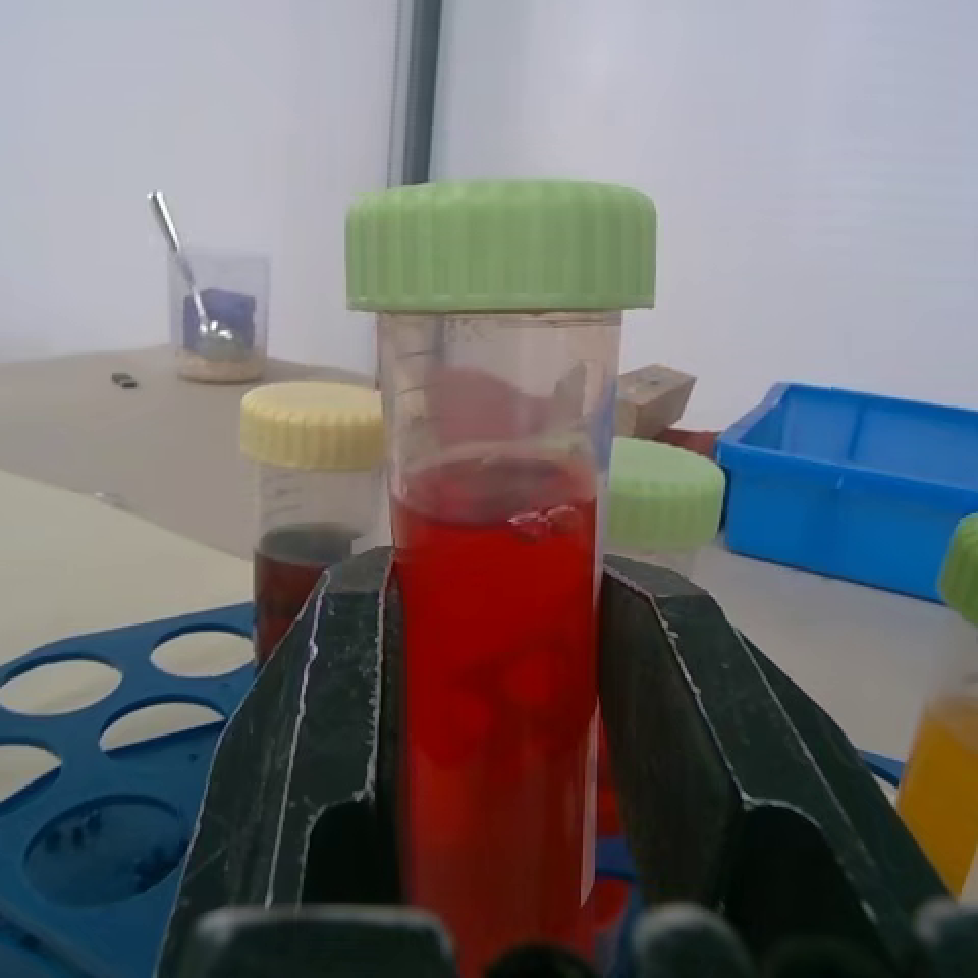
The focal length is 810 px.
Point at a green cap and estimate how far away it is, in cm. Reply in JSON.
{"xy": [473, 245], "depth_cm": 7.4}
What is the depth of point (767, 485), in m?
0.40
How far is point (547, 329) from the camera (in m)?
0.08
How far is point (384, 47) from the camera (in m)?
0.88
